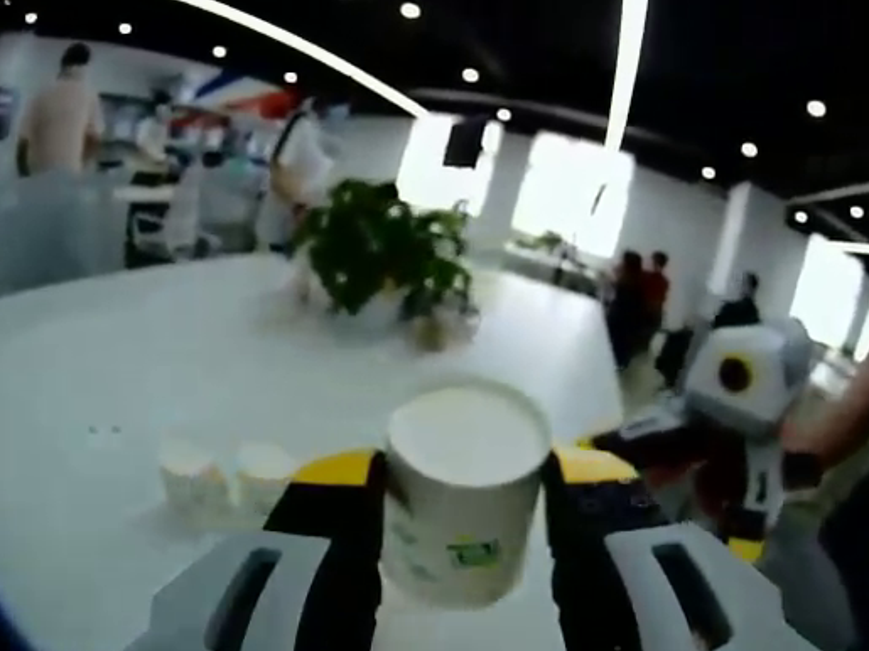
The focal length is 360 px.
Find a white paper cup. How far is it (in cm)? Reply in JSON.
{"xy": [469, 441], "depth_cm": 10.2}
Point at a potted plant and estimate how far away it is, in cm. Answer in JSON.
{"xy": [368, 245], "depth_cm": 61.0}
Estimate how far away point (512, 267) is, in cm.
343.2
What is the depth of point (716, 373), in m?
0.19
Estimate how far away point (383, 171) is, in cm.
524.8
